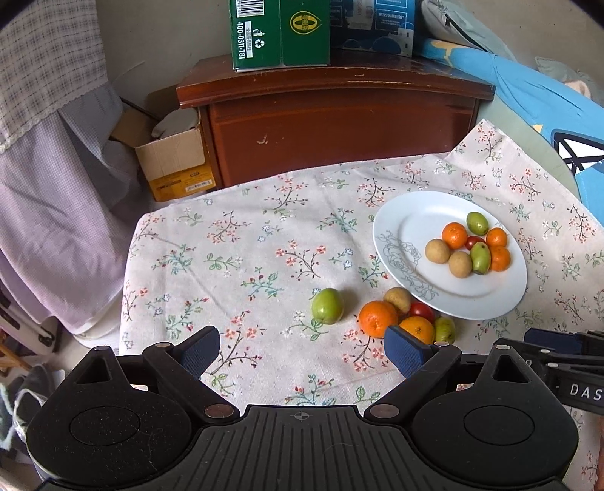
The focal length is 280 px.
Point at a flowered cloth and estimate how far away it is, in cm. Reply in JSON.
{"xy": [240, 260], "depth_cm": 31.1}
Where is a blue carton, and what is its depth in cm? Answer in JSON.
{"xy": [380, 26], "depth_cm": 41.5}
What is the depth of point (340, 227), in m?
0.340
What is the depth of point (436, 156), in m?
0.432
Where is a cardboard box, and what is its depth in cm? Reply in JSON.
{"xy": [271, 33], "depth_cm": 24.2}
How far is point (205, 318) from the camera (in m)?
0.260
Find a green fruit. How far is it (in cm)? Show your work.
Location: (328, 304)
Opposite edges: (327, 288), (327, 324)
Span in pixels = 324 − 288 = 36 px
Actual span ≈ 3.2 cm
Distance = focal length × actual span ÷ span in pixels = 280 × 3.2 ÷ 36 = 24.9 cm
